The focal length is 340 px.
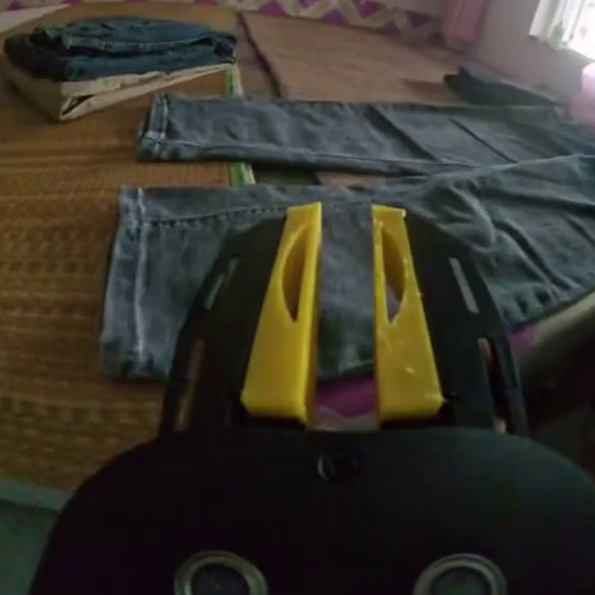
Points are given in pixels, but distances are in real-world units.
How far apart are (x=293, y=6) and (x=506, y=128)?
1.962 m

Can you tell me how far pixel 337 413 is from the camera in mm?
268

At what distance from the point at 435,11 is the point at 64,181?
9.605ft

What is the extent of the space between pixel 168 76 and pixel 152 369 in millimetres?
602

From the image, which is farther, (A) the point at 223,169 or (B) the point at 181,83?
(B) the point at 181,83

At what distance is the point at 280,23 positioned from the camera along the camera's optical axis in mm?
1389

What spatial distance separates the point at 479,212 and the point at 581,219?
0.285 m

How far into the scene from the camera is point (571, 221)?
0.484 m

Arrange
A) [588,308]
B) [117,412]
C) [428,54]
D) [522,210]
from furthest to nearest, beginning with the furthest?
[428,54] > [522,210] > [588,308] > [117,412]

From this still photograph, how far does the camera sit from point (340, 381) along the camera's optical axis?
283 millimetres

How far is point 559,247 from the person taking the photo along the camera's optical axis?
0.431m

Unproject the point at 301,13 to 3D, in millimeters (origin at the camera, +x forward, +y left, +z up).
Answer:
(1822, 43, 1941)

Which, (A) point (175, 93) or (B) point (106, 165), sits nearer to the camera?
(B) point (106, 165)

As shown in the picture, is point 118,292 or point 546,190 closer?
point 118,292

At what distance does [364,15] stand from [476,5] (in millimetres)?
868

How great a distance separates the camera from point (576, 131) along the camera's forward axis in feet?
2.584

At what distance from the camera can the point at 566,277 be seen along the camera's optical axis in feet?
1.264

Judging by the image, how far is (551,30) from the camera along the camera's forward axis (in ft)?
4.275

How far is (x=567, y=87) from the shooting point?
1331mm

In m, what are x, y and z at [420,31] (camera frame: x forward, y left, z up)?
(2.017, -0.950, 2.084)

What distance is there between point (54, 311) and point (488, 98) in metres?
1.202

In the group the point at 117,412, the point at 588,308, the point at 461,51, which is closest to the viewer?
the point at 117,412

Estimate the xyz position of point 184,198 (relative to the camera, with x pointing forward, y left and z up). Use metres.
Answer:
(0.333, 0.118, 0.096)
